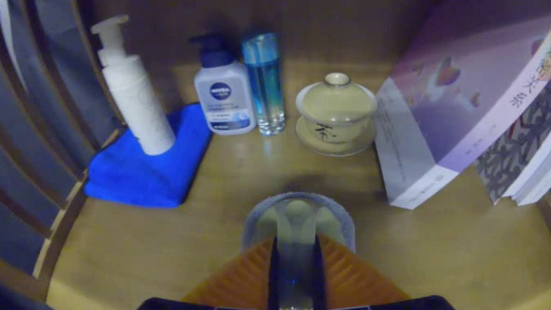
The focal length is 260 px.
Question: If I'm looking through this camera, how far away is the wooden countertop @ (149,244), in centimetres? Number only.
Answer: 20.8

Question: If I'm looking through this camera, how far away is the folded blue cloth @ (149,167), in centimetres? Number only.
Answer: 25.2

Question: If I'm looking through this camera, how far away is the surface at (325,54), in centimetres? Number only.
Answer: 26.1

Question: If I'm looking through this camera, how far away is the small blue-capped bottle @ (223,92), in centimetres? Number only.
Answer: 25.6

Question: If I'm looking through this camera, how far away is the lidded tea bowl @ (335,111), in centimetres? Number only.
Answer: 22.9

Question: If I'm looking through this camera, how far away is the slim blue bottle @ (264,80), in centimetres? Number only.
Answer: 24.3

